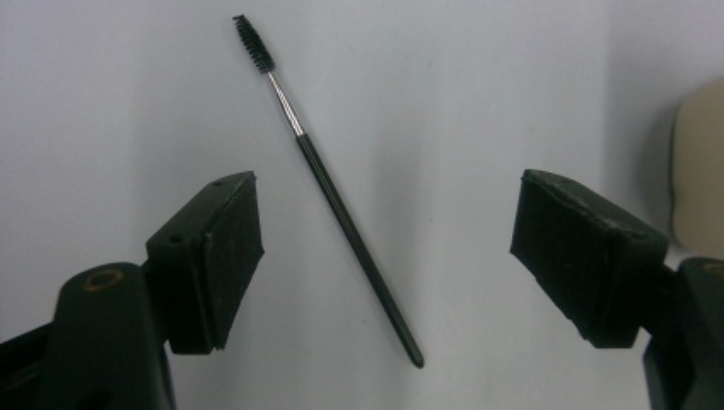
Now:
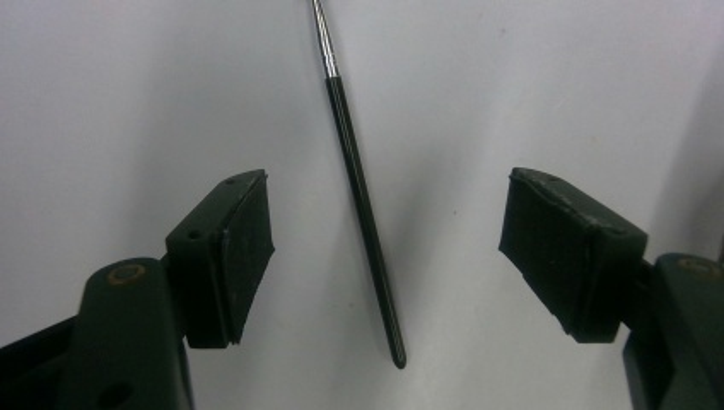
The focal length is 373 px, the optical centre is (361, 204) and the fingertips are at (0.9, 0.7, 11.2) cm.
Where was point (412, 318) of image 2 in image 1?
[419, 321]
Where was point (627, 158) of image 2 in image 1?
[564, 141]
